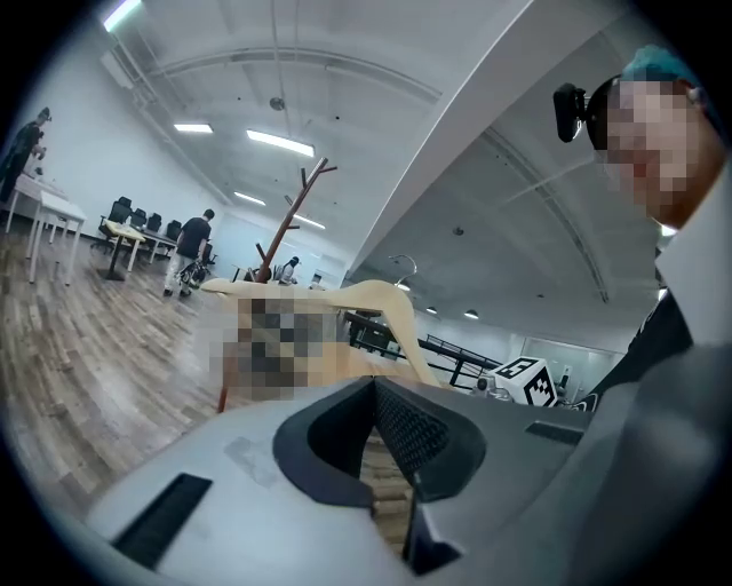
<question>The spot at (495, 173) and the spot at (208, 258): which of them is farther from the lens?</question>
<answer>the spot at (208, 258)</answer>
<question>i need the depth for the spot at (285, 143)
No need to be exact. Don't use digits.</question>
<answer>six feet</answer>
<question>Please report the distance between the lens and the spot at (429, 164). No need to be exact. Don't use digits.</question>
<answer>three feet</answer>
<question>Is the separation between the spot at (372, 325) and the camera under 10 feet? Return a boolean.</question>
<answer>true</answer>
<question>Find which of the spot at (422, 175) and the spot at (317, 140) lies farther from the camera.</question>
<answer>the spot at (317, 140)</answer>
